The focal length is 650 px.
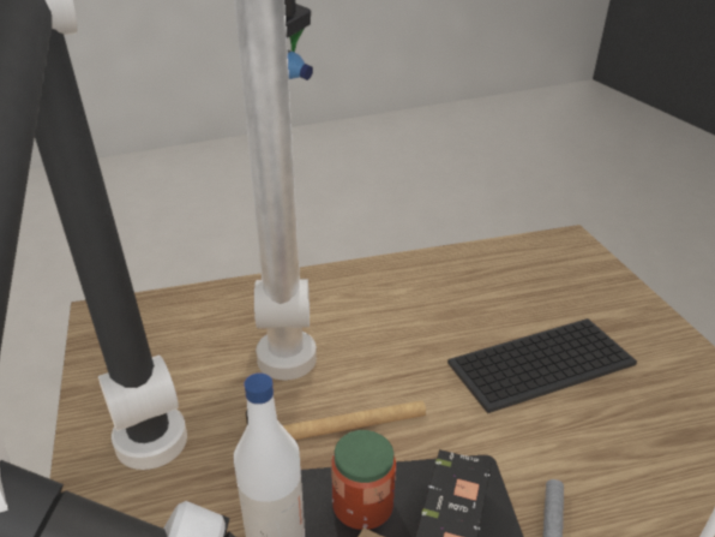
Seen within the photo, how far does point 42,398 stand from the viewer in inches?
86.49

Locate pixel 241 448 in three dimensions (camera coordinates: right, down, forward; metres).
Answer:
(-0.130, 0.203, 0.720)

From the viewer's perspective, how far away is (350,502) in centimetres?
83.9

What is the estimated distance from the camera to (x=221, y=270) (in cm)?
284.9

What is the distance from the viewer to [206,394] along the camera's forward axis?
1.08 metres

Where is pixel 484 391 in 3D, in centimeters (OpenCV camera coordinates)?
(20.8, 20.2, 107.2)

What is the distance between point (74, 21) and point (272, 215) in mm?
355

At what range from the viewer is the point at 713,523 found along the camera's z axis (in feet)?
2.13

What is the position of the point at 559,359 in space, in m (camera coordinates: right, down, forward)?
(0.350, 0.159, 1.138)

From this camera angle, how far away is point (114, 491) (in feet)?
3.01

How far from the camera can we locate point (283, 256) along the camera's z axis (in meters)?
0.99

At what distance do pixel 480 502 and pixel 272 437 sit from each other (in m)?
0.30

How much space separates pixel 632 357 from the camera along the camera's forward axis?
114.9 centimetres

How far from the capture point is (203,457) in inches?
38.24
